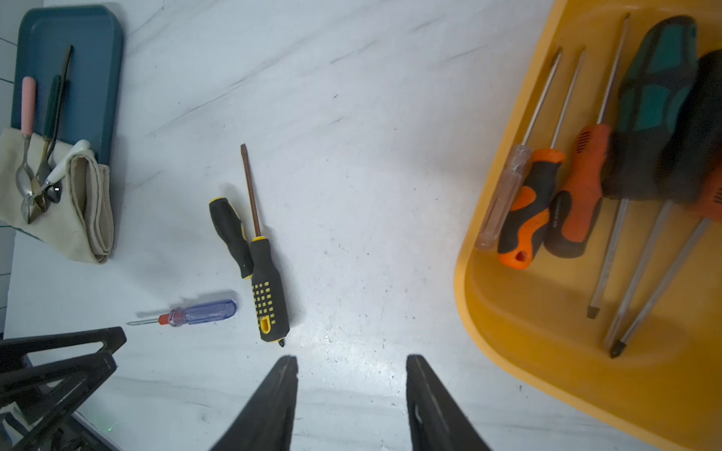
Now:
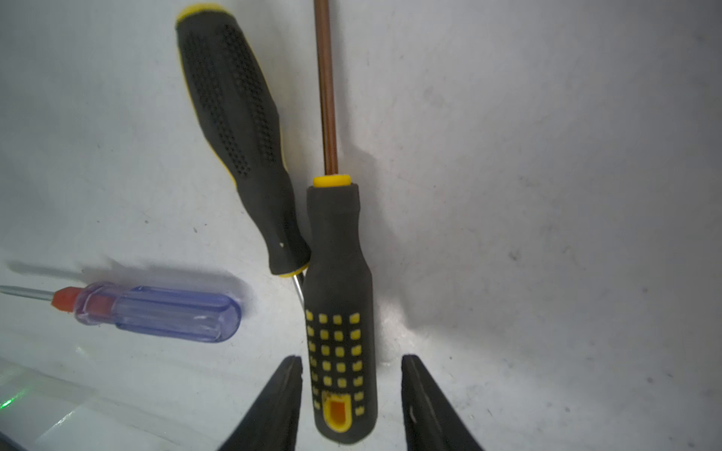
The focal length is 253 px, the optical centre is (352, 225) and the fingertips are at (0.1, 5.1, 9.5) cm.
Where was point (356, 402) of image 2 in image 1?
[271, 318]
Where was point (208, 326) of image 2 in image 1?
[221, 310]
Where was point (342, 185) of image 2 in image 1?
[262, 239]
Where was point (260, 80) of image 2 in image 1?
[232, 213]
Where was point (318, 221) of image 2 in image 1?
[254, 252]
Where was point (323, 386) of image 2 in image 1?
[259, 314]
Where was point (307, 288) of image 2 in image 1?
[252, 278]
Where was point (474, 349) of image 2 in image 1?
[325, 297]
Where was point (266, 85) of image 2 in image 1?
[235, 214]
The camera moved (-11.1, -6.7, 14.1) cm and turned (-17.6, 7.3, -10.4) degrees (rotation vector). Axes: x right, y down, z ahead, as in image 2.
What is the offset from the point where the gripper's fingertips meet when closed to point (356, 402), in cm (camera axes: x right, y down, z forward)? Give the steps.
In image 1: (271, 318)
Lens distortion: small
Without the rotation = (271, 318) rotated by (17.6, -7.3, 10.4) degrees = (231, 221)
Shift in y = 221 - 402 = -181 px
Pixels from centre = 221 - 225 = -4 px
Depth = (focal length * move down - pixels from centre * move ahead) / shift = (253 * (-6.7) - (-4) * 14.1) / (-181) = (-1695.1 - (-56.4)) / (-181) = -1638.7 / (-181) = 9.1 cm
Right of the camera ~ 0.2 cm
Down from the camera ~ 5.9 cm
From the fingertips = (right, down, depth) - fingertips = (0.2, 5.9, 9.1) - (0.1, 5.1, 9.5) = (0.1, 0.8, -0.4) cm
Would the fingertips close on that exact spot? yes
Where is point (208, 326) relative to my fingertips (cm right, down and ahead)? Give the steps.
In image 1: (221, 310)
Lens distortion: small
Without the rotation = (221, 310) rotated by (17.6, -7.3, 10.4) degrees = (177, 204)
Shift in y = 204 - 326 = -122 px
Pixels from centre = 204 - 225 = -21 px
Depth = (focal length * move down - pixels from centre * move ahead) / shift = (253 * (-6.7) - (-21) * 14.1) / (-122) = (-1695.1 - (-296.1)) / (-122) = -1399 / (-122) = 11.5 cm
Right of the camera ~ -6.5 cm
Down from the camera ~ 4.3 cm
From the fingertips = (right, down, depth) - fingertips = (-6.5, 4.3, 11.5) - (0.1, 5.1, 9.5) = (-6.6, -0.8, 2.0) cm
Would the fingertips close on that exact spot? no
